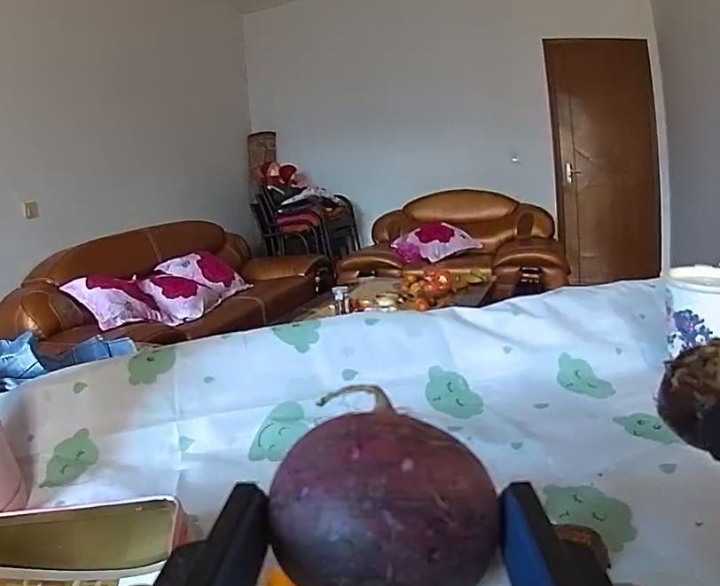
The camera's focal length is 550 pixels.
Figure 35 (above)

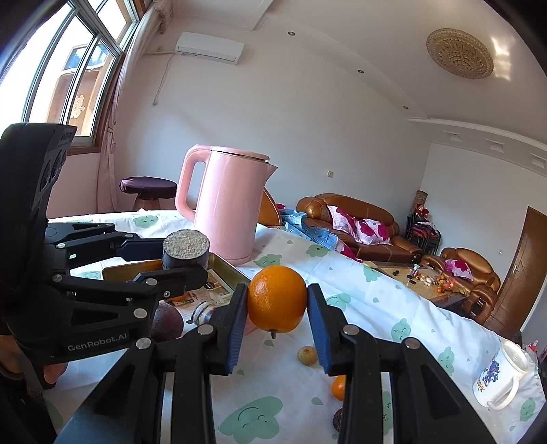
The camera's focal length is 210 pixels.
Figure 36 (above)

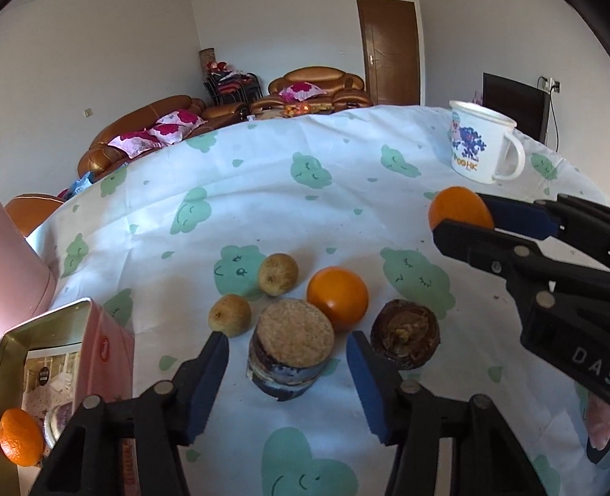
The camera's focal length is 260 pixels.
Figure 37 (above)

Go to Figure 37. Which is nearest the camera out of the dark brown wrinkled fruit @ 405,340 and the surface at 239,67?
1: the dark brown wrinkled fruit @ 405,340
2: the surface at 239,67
1
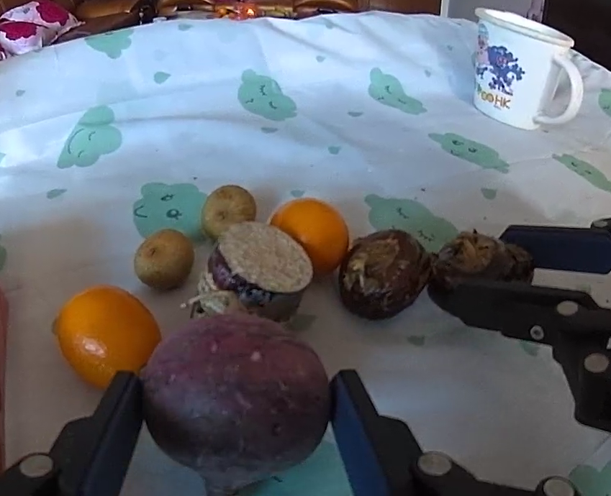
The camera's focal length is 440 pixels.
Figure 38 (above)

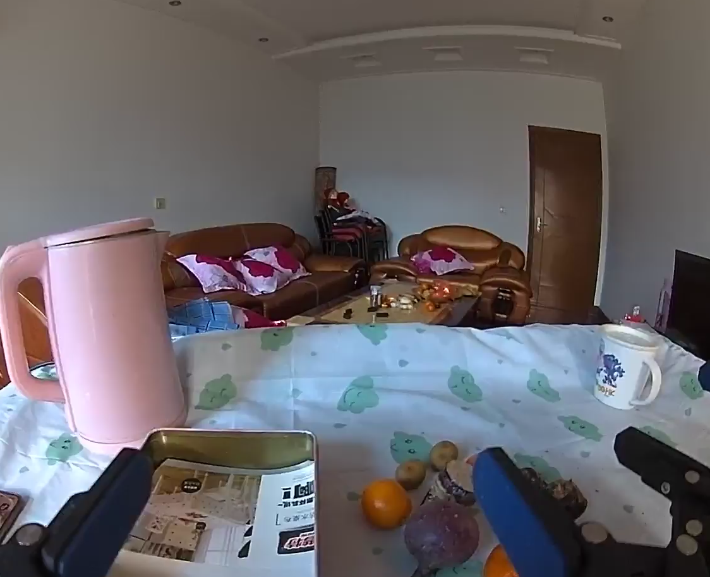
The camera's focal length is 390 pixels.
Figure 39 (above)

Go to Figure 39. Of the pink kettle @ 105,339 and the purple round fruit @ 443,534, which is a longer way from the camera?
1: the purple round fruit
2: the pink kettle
2
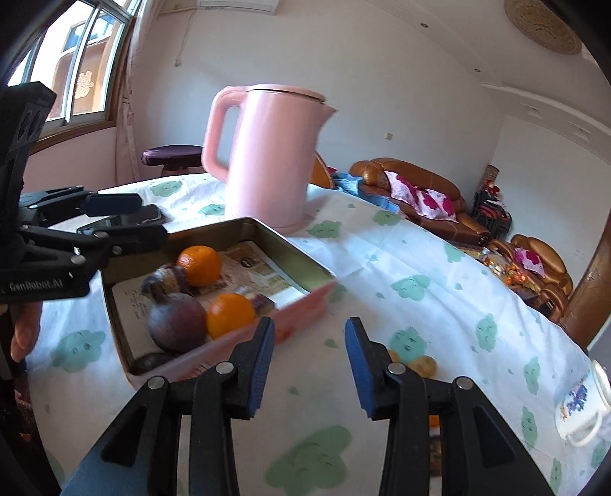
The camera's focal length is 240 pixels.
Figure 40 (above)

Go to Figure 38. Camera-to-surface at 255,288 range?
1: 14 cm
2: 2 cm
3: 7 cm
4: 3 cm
1
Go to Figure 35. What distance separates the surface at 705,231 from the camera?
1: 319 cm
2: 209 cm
1
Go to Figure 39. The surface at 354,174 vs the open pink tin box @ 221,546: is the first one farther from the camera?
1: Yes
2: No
1
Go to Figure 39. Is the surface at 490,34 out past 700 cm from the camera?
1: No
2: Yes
1
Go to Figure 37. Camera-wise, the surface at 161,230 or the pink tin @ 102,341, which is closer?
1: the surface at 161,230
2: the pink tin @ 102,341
2
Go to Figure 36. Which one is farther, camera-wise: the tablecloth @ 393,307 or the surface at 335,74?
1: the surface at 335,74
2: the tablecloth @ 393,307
1
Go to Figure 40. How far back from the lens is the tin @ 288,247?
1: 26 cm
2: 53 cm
1
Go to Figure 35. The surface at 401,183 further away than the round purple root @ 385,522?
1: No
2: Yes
2
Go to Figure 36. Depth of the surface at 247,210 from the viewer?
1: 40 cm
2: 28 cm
1
